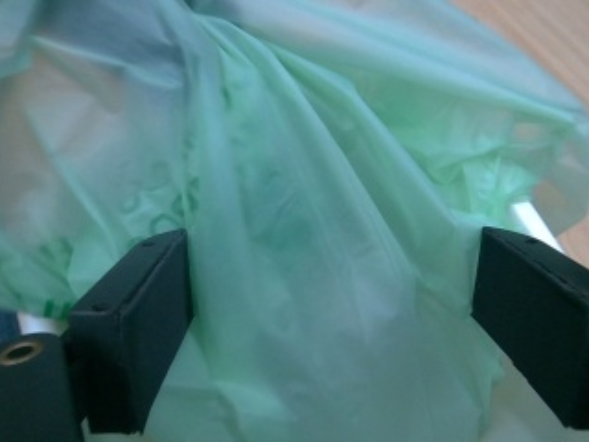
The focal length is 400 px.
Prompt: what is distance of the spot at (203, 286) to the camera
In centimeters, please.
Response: Roughly 10.2 cm.

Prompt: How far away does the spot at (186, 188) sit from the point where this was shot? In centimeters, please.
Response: Roughly 10.9 cm.

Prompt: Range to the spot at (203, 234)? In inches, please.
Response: Roughly 4.0 in.

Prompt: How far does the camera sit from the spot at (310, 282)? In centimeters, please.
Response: Roughly 10.5 cm.

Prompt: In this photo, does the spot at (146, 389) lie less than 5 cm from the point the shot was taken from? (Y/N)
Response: N.

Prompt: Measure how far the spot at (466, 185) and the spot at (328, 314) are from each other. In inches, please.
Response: Roughly 2.3 in.

